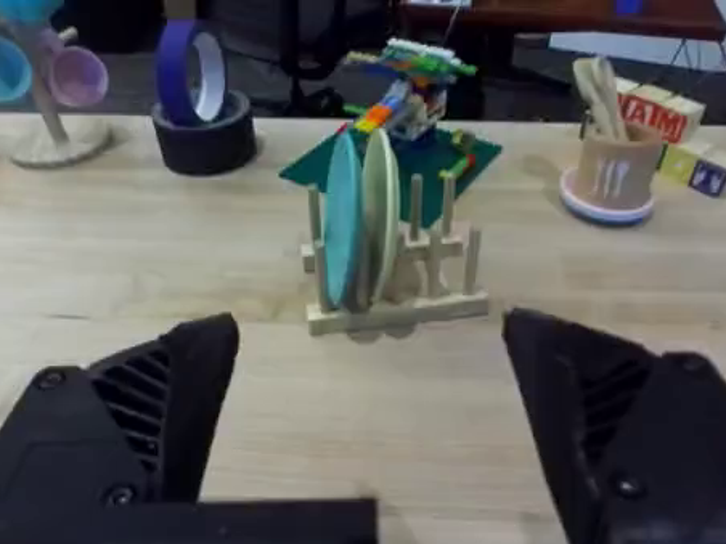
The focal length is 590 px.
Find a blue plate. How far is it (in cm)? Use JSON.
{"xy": [344, 211], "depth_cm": 36.3}
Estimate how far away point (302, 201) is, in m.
0.527
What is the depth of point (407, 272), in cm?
45.2
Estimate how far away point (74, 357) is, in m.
0.392
